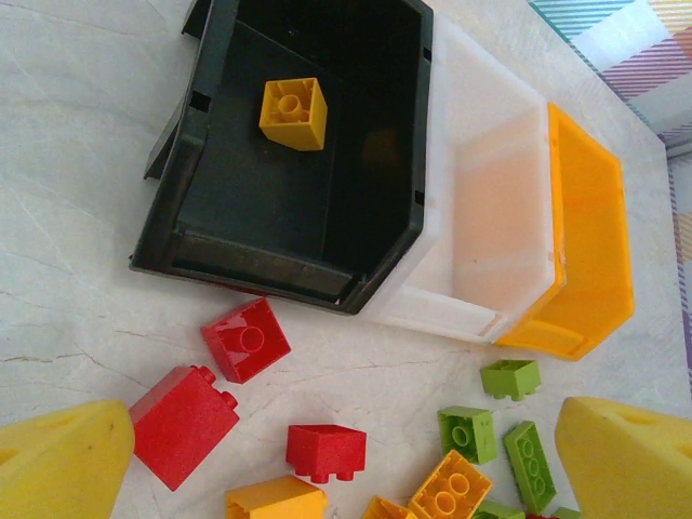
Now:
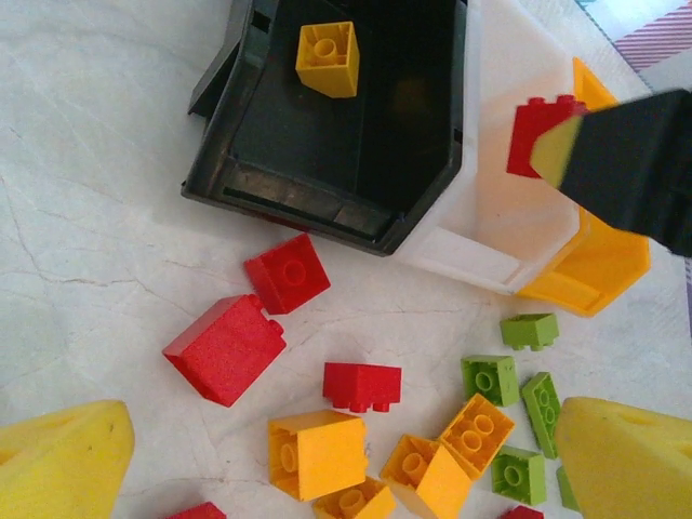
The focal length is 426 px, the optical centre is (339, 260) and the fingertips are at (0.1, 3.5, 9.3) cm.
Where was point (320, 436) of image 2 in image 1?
[273, 513]
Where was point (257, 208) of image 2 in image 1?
[209, 277]
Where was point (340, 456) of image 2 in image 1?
out of view
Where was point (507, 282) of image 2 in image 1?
[483, 334]
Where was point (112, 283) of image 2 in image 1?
[58, 358]
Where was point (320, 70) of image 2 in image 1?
[283, 127]
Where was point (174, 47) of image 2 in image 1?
[131, 110]
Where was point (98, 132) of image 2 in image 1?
[48, 203]
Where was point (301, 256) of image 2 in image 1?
[259, 322]
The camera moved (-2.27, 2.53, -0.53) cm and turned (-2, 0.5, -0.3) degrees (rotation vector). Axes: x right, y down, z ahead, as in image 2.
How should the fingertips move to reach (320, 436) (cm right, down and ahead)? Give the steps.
Same point in image 1: (273, 513)
Lens distortion: small
Corrected for the turn = (273, 513) rotated by (2, -0.5, 0.3) degrees = (269, 493)
Shift in y = 493 − 436 = 57 px
Pixels from centre = 493 − 260 = 233 px
Depth = (focal length × move down − pixels from centre × move ahead) / shift = (426 × 2.53 − 233 × (-0.53)) / 57 = (1077.78 − (-123.49)) / 57 = 1201.27 / 57 = 21.1 cm
Right of the camera = (x − centre x) × depth / focal length = (320 − 339) × 21.1 / 426 = -0.9 cm
Down from the camera = (y − centre y) × depth / focal length = (436 − 260) × 21.1 / 426 = 8.7 cm
Offset = (right, down, depth) − fingertips = (-0.9, 8.7, 21.1) − (0.1, 3.5, 9.3) = (-1.0, 5.2, 11.8) cm
Between the fingers? no
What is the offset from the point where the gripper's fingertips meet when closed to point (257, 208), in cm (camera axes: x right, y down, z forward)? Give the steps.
Same point in image 1: (209, 277)
Lens distortion: small
Corrected for the turn = (209, 277) rotated by (2, -0.5, 0.3) degrees = (205, 261)
Shift in y = 261 − 208 = 53 px
Pixels from centre = 261 − 260 = 1 px
Depth = (focal length × move down − pixels from centre × move ahead) / shift = (426 × 2.53 − 1 × (-0.53)) / 53 = (1077.78 − (-0.53)) / 53 = 1078.31 / 53 = 20.3 cm
Right of the camera = (x − centre x) × depth / focal length = (257 − 339) × 20.3 / 426 = -3.9 cm
Down from the camera = (y − centre y) × depth / focal length = (208 − 260) × 20.3 / 426 = -2.5 cm
Offset = (right, down, depth) − fingertips = (-3.9, -2.5, 20.3) − (0.1, 3.5, 9.3) = (-4.0, -6.0, 11.0) cm
Between the fingers? no
